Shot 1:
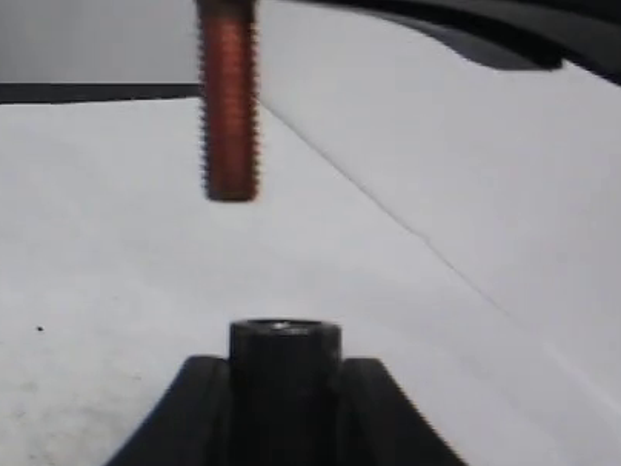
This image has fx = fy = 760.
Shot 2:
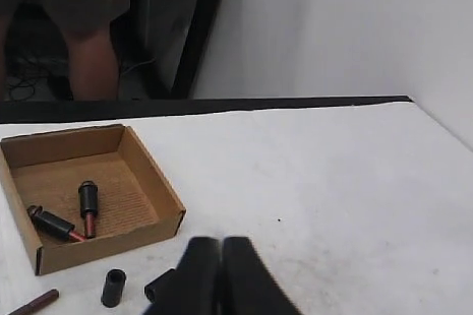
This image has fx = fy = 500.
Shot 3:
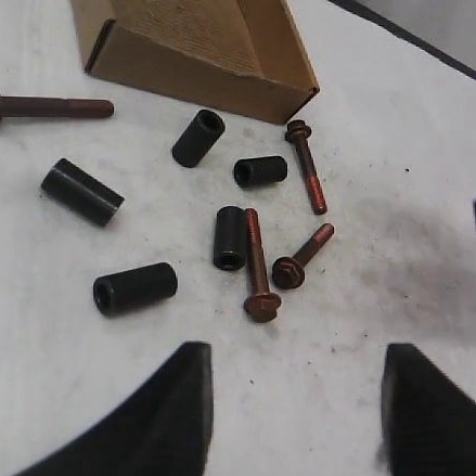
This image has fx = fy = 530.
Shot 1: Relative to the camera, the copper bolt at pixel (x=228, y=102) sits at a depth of 11.1cm.
